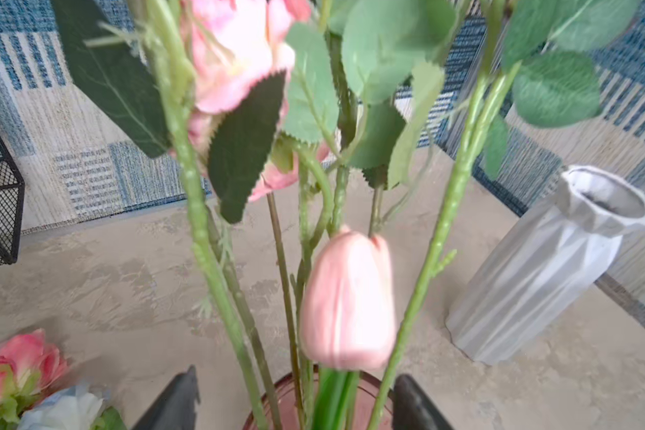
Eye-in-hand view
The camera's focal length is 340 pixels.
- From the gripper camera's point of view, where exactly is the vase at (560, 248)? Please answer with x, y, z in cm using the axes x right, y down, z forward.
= (23.7, 4.1, 30.4)
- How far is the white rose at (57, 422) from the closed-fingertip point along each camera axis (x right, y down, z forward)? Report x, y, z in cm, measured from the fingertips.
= (-20.2, 12.8, 19.8)
